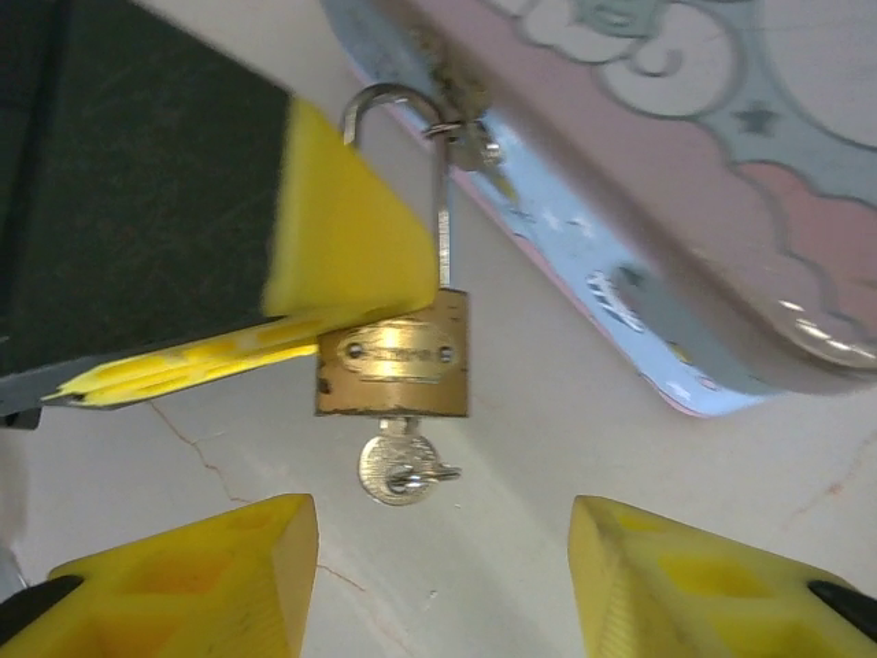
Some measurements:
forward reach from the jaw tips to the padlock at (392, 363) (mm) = 16
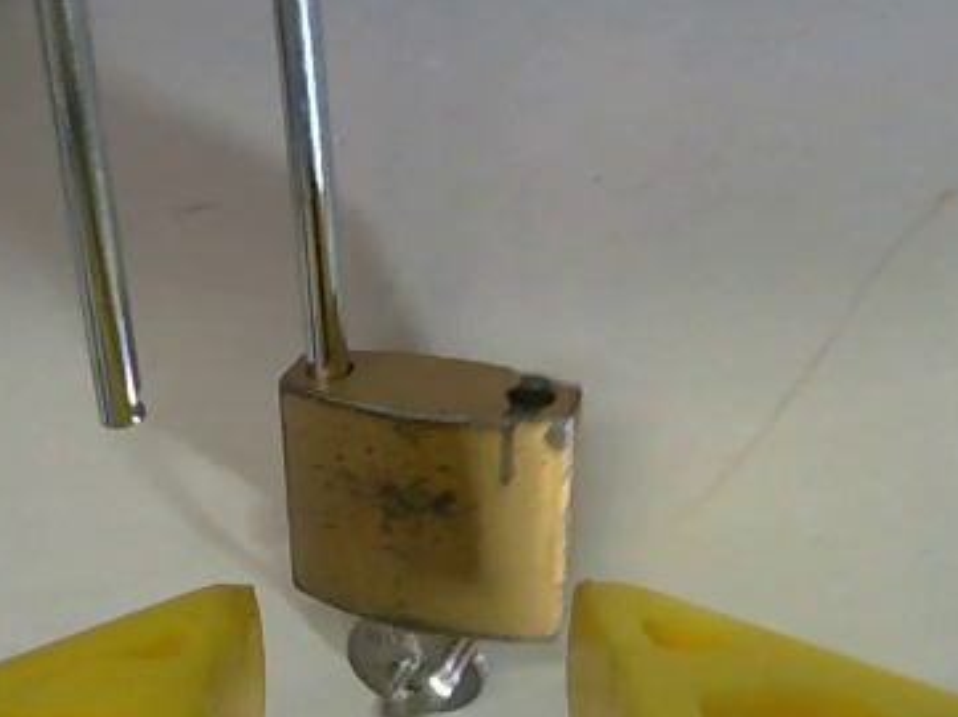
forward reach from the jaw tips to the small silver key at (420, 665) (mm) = 17
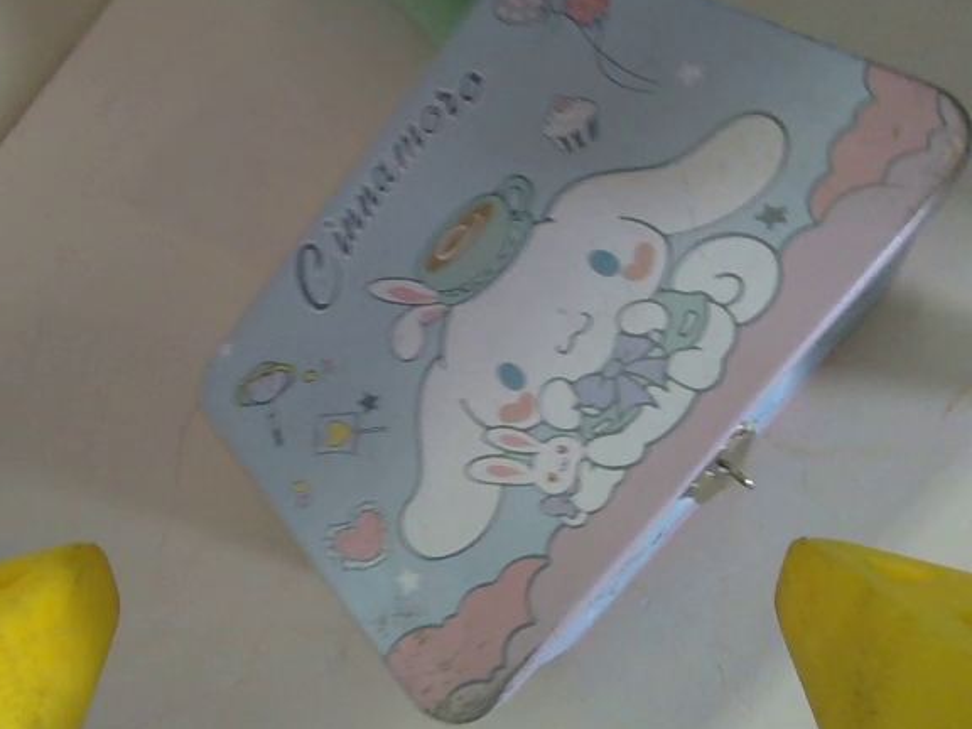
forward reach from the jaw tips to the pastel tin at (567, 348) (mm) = 70
